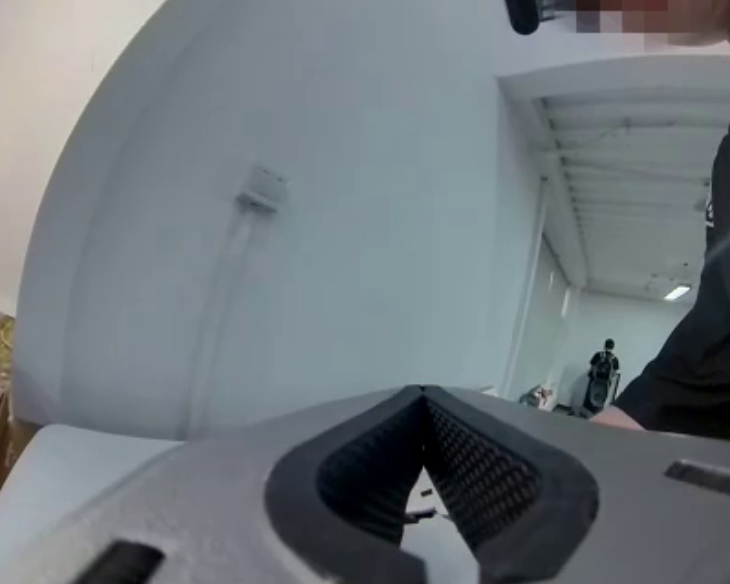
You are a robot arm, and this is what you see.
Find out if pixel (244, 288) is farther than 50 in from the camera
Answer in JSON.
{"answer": false}
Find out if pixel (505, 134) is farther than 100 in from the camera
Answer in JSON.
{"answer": false}
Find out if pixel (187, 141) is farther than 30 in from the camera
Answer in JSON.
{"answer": false}
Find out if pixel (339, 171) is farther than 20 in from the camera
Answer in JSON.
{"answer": true}
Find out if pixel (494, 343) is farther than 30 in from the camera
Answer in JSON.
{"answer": true}
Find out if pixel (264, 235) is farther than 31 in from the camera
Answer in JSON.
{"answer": false}
